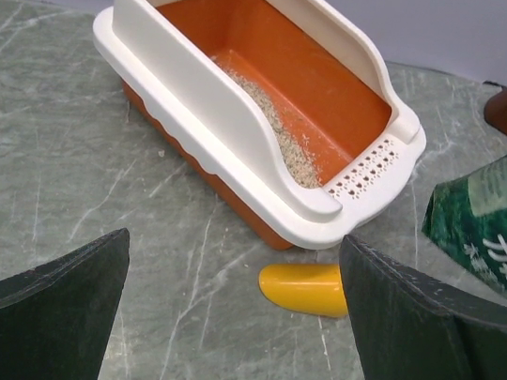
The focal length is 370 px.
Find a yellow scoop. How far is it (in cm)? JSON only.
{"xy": [304, 288], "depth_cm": 41.2}
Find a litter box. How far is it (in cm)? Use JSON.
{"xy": [223, 138], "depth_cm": 36.9}
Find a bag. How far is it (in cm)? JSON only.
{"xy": [486, 217], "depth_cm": 25.1}
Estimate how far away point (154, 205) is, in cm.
44.4
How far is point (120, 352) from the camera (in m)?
0.35
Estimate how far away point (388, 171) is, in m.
0.43
